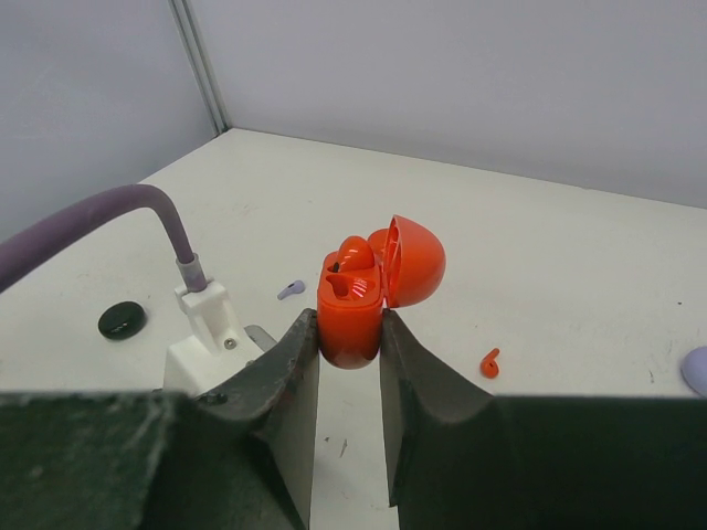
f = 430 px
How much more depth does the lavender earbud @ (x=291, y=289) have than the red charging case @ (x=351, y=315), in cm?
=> 36.8 cm
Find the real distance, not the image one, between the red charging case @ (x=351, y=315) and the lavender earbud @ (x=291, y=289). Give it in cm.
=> 37.6 cm
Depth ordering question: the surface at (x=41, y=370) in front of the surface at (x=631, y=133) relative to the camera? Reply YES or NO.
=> YES
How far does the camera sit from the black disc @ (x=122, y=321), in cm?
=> 46.8 cm
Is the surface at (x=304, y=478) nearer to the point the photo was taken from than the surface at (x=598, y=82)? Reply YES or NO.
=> YES
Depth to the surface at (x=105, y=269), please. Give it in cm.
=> 57.8 cm
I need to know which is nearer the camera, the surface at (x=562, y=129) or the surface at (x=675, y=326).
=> the surface at (x=675, y=326)
